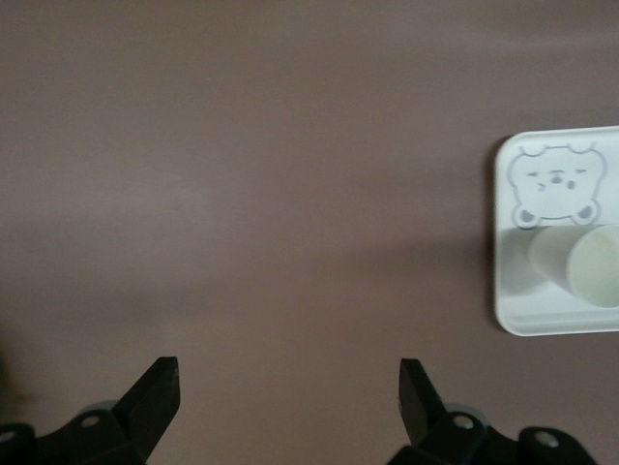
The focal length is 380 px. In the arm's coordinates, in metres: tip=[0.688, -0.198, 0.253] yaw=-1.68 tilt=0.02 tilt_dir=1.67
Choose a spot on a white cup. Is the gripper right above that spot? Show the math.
White cup: at (576, 257)
Spot straight below the gripper: (308, 270)
Error right in the picture ~ 0.240 m
Error up in the picture ~ 0.025 m
Picture right, in the arm's axes = (cos(yaw), sin(yaw)) = (cos(-1.68), sin(-1.68)) = (-0.109, -0.994)
Picture up, in the arm's axes = (-sin(yaw), cos(yaw)) = (0.994, -0.109)
Move = error right * picture right + error up * picture up = 0.240 * (-0.109, -0.994) + 0.025 * (0.994, -0.109) = (-0.001, -0.241) m
Goal = tip + move = (0.688, -0.198) + (-0.001, -0.241) = (0.687, -0.439) m
Distance to move = sqrt((-0.001)**2 + (-0.241)**2) = 0.241 m
Lined up (within 0.02 m)? 0.241 >= 0.02, so no
